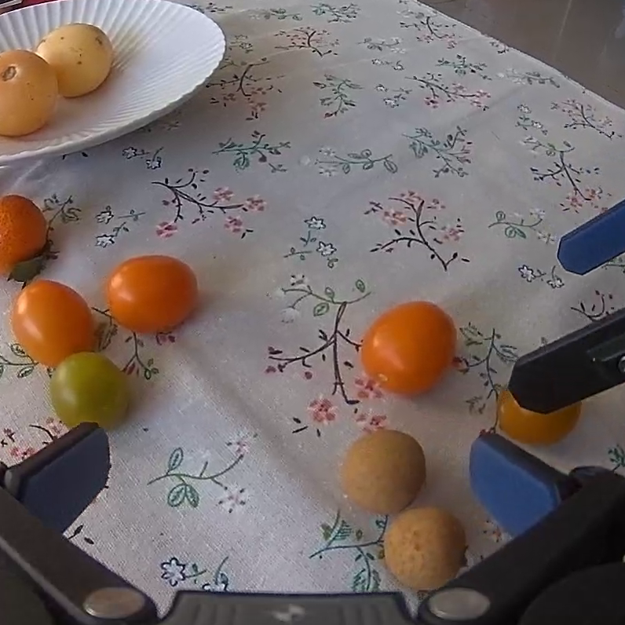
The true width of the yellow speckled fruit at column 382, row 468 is 26 mm.
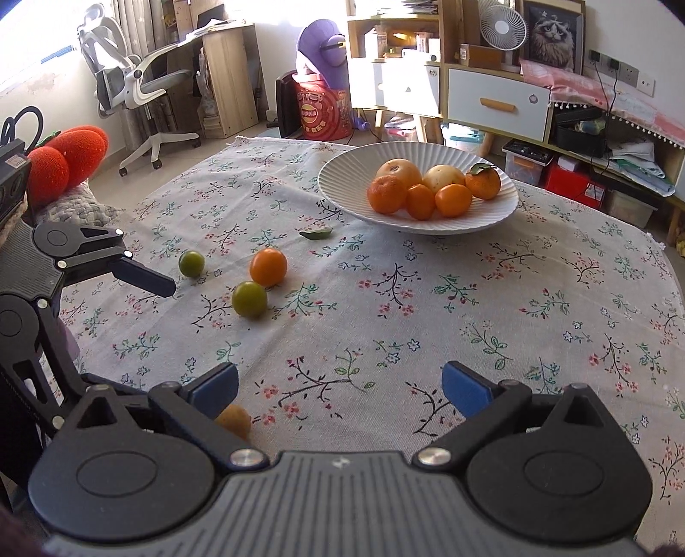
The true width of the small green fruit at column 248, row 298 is 29 mm.
